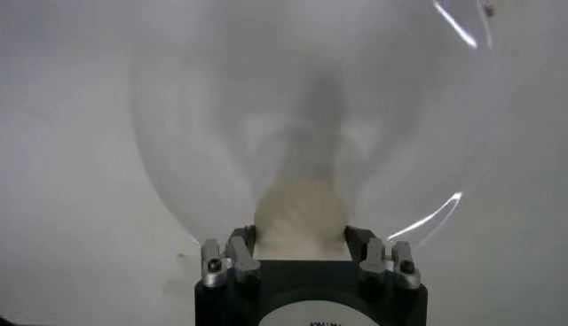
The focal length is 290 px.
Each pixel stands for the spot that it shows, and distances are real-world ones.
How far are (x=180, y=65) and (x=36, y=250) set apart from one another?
22.5 centimetres

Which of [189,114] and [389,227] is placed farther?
[389,227]

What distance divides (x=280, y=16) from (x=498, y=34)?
8.07 inches

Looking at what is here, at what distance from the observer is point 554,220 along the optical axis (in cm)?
30.1

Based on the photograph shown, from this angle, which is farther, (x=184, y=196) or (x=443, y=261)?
(x=443, y=261)

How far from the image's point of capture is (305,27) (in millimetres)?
255

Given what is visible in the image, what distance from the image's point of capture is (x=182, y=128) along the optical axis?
0.839ft

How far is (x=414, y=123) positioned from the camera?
0.275 m

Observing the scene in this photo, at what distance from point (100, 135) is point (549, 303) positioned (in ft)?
1.617

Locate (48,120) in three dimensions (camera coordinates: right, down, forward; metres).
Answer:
(-0.215, -0.039, 0.259)

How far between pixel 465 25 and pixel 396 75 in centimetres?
7.0

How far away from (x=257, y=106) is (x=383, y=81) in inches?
4.67

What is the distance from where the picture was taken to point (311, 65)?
262 millimetres

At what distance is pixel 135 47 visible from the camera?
0.231 metres

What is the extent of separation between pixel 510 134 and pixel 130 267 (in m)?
0.396

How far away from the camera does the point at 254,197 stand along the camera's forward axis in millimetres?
276

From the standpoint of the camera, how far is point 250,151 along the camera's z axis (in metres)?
0.270

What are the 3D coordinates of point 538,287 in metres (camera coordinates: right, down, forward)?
(0.271, 0.133, 0.311)

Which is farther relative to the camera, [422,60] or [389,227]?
[389,227]

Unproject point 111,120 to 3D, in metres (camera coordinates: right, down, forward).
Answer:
(-0.160, -0.040, 0.262)

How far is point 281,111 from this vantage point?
266 millimetres
